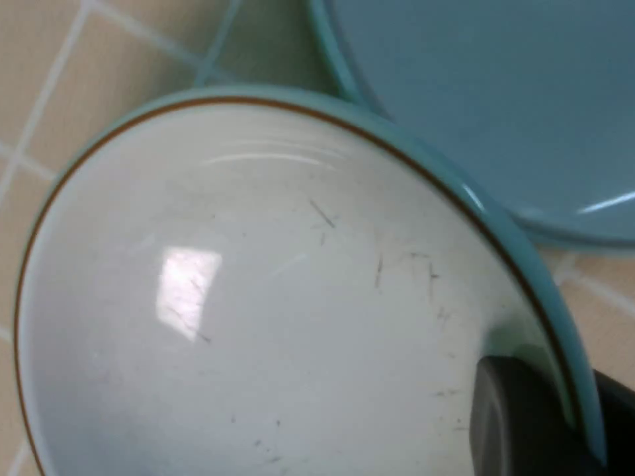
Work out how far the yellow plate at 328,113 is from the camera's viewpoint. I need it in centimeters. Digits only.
not in view
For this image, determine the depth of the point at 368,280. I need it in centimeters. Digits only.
11.9
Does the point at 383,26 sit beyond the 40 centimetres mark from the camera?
nope
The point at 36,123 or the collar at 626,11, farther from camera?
collar not found
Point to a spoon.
no spoon in this image
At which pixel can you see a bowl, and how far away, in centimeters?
258,297, 12.7 centimetres
